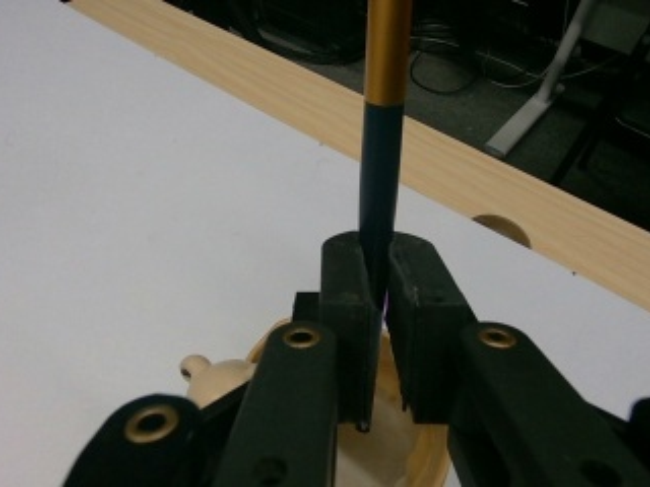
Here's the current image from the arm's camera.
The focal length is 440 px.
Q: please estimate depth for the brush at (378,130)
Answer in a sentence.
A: The brush at (378,130) lies at roughly 8.9 centimeters from the camera.
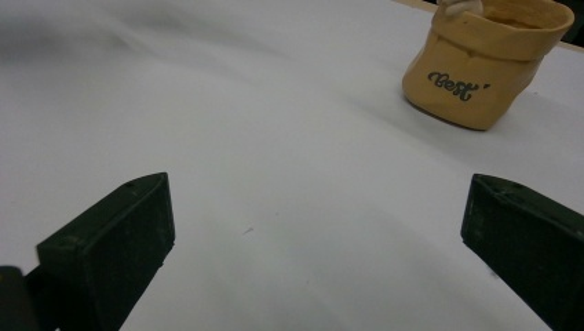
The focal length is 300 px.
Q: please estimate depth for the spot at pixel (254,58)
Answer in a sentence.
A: The spot at pixel (254,58) lies at roughly 29.9 centimeters from the camera.
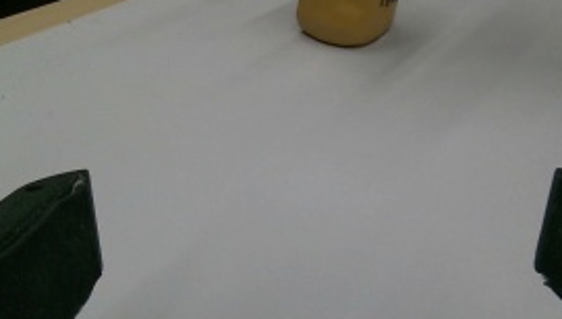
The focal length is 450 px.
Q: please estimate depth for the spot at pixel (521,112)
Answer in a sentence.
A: The spot at pixel (521,112) lies at roughly 28.0 centimeters from the camera.
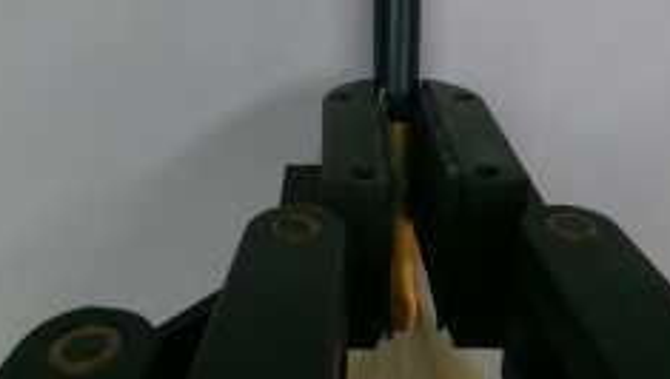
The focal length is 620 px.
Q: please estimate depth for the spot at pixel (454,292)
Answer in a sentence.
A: The spot at pixel (454,292) lies at roughly 8.3 centimeters from the camera.
